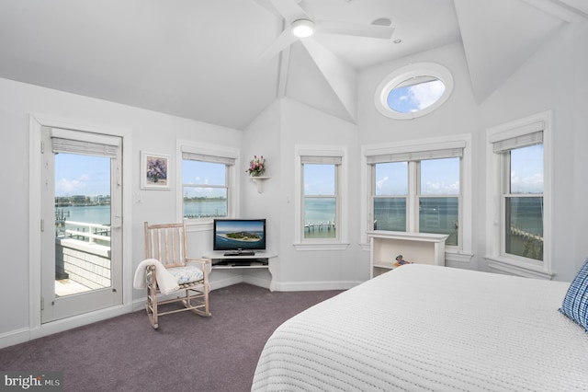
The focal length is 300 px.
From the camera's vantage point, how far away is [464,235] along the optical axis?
138 inches

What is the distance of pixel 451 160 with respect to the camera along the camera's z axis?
12.1 ft

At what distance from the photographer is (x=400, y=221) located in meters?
4.10

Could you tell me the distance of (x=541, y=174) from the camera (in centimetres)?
282

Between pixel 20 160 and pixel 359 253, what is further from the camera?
pixel 359 253

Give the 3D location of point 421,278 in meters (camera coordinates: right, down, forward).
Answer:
(0.85, 0.55, 2.01)

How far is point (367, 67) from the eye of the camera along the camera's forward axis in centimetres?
418

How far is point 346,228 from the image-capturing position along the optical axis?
14.1ft

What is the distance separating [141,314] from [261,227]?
177 cm

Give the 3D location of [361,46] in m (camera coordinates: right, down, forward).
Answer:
(0.81, -1.79, 3.63)

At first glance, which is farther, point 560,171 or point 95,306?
point 95,306

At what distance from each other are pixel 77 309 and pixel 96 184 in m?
1.30

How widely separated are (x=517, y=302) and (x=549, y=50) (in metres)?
2.35

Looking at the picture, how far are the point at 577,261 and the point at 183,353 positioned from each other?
3.21m

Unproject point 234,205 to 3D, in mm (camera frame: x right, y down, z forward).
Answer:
(-917, 149, 4676)

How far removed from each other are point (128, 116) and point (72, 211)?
119cm

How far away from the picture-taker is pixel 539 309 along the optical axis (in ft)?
4.65

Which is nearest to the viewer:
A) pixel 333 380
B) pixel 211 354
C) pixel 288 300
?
pixel 333 380

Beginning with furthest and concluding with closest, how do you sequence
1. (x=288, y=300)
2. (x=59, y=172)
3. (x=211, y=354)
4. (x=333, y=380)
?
(x=288, y=300) > (x=59, y=172) > (x=211, y=354) > (x=333, y=380)

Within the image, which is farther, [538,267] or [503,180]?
[503,180]

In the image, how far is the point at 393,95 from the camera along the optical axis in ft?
13.4

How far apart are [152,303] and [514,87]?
13.7 feet

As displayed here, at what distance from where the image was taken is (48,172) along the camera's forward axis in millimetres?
2916
